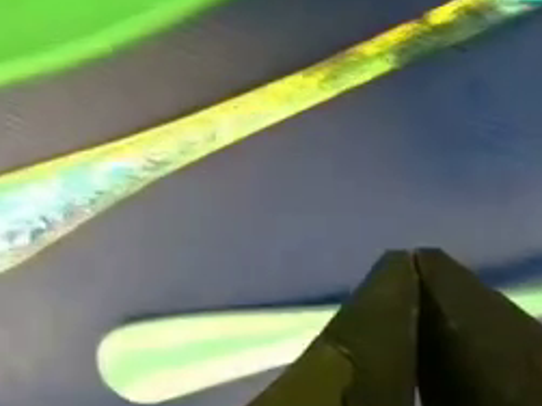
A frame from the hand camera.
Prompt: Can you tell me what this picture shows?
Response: A blurry close-up of a dark gray surface with two long, slender utensil-like objects, part of a bright green curved item, and a dark gripper tip at the bottom.

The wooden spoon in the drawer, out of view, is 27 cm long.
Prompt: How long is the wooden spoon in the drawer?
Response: The wooden spoon in the drawer is 27 cm long.

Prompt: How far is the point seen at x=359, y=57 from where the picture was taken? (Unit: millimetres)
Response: about 126 millimeters

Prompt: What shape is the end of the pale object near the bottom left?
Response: Rounded and paddle-like

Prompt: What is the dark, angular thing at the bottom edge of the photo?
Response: The gripper's fingers

